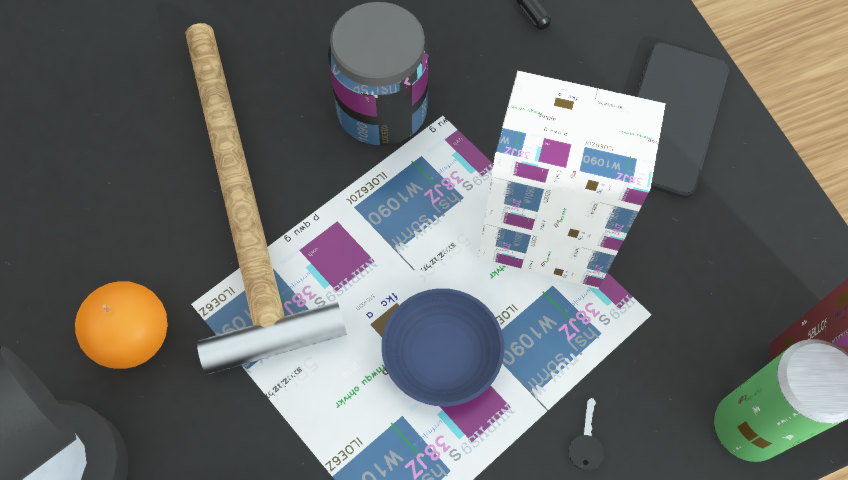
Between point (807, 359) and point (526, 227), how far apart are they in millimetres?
207

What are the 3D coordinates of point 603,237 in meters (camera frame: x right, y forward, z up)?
(0.128, 0.612, 0.002)

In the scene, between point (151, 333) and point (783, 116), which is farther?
point (783, 116)

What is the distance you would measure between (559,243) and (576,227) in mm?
32

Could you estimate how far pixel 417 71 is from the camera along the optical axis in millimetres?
681

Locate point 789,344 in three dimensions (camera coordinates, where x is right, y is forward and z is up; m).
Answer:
(0.269, 0.633, -0.077)

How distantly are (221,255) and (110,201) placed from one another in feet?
0.361

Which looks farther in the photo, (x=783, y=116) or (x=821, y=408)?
(x=783, y=116)

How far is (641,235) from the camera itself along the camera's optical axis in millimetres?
715

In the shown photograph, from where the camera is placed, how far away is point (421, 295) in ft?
2.193

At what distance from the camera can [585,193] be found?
1.851 feet

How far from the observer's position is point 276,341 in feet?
2.127

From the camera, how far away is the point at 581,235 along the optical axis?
61.8 cm

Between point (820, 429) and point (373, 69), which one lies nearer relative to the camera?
point (820, 429)

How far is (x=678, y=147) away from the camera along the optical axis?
742 millimetres

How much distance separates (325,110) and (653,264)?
313 millimetres

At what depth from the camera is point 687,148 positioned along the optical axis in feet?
2.432
